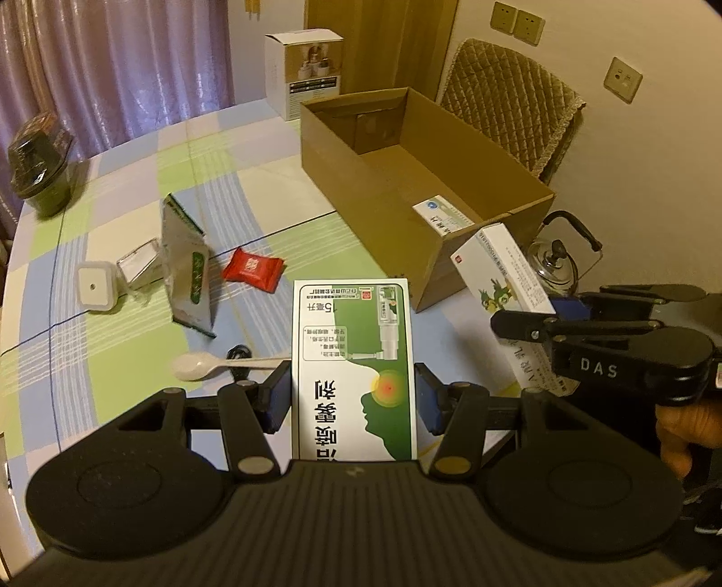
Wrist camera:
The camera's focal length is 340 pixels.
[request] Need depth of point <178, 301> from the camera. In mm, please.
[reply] 312 mm
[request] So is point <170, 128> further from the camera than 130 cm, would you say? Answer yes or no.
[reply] no
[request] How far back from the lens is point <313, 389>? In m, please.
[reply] 0.140 m
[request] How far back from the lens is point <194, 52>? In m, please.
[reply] 1.106 m
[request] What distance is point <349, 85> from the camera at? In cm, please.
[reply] 83.2 cm
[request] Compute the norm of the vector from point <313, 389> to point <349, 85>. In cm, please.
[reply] 92.7 cm
